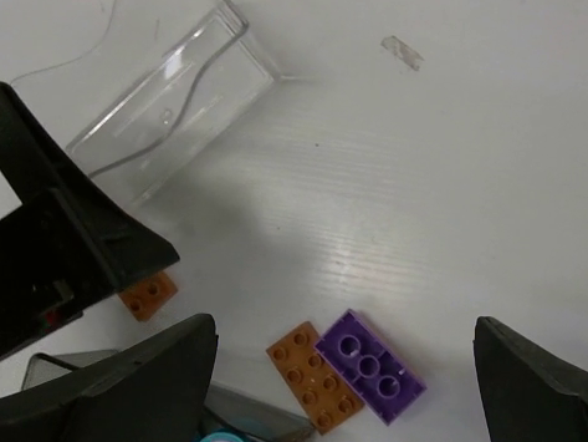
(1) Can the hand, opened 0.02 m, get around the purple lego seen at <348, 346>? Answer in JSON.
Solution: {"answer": false}
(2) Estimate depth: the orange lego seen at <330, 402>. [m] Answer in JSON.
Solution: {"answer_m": 0.29}
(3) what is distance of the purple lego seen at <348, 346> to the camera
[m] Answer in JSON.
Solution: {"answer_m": 0.28}
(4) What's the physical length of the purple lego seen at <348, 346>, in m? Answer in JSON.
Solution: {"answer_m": 0.06}
